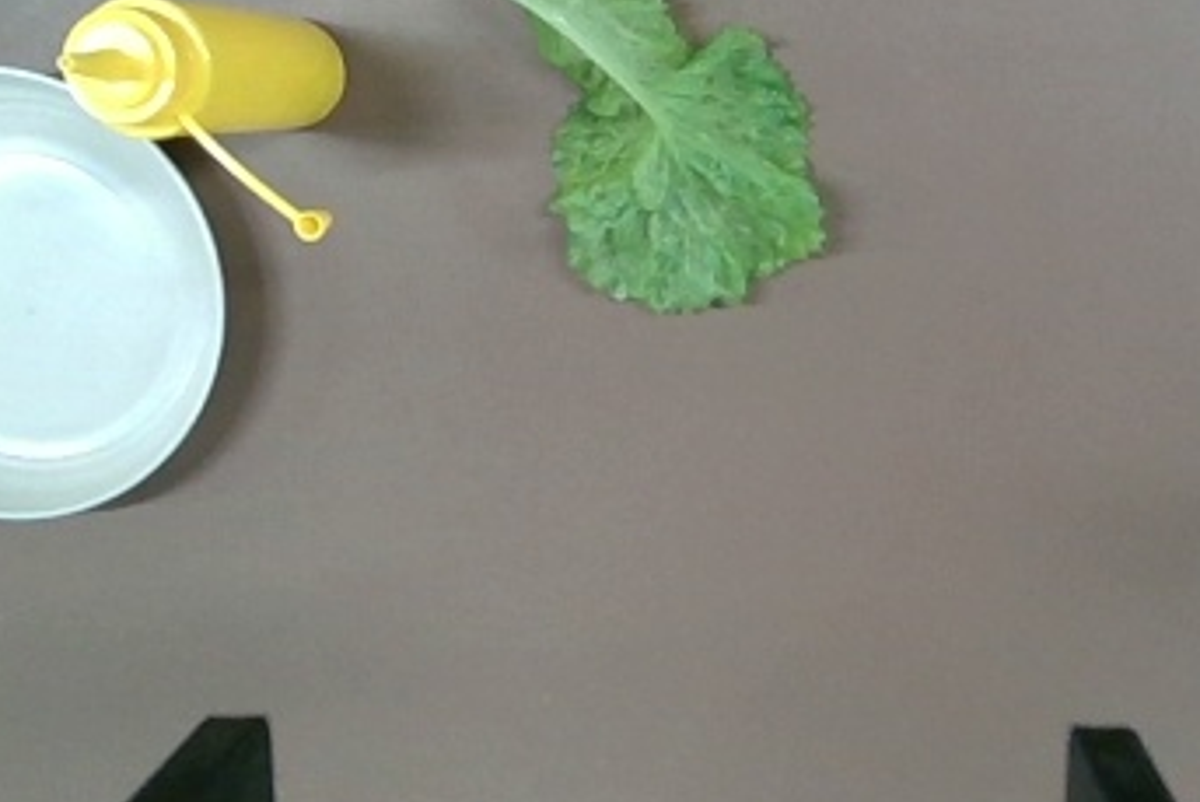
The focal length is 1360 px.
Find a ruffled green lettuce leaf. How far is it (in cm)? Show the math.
Pixel: (669, 145)
Endpoints: (553, 151), (793, 85)
Size in the image = sqrt((793 - 553)^2 + (151 - 85)^2) = 249 px
Physical size: about 10.7 cm
Distance from the camera = focal length * physical size / size in the image = 1360 * 10.7 / 249 = 58.4 cm
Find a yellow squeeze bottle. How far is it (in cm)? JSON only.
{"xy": [211, 68], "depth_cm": 45.5}
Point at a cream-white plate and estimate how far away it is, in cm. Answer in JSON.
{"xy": [1, 299], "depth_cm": 59.7}
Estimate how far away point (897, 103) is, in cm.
57.7
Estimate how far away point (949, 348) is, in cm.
59.1
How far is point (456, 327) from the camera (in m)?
0.599
